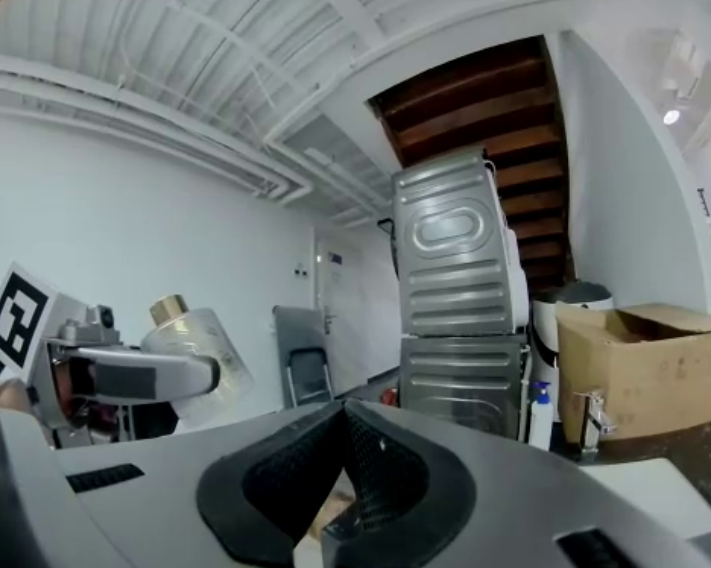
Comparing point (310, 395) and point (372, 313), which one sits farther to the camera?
point (372, 313)

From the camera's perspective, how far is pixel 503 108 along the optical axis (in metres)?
1.160

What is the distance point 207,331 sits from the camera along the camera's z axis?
0.142 m

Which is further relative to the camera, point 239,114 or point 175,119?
point 239,114

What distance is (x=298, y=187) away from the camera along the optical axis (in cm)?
211.1

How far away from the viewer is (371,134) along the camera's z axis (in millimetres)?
1582

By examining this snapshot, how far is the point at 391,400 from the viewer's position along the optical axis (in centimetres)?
145.8

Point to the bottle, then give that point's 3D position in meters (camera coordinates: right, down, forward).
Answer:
(192, 336), at (-0.111, 0.036, 0.132)

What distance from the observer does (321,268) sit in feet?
8.647

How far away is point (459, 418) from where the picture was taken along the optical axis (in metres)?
0.808

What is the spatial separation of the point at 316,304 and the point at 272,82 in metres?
2.070

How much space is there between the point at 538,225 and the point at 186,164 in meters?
3.064

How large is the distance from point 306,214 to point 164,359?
8.696 ft

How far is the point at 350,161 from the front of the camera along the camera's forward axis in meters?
2.214

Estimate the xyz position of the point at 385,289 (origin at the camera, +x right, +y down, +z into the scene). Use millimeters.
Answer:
(490, 87, 3753)

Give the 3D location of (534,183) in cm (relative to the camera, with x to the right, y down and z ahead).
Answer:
(140.0, -79.1, 147.5)

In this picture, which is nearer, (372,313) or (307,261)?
(307,261)

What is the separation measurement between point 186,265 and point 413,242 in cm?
156.4
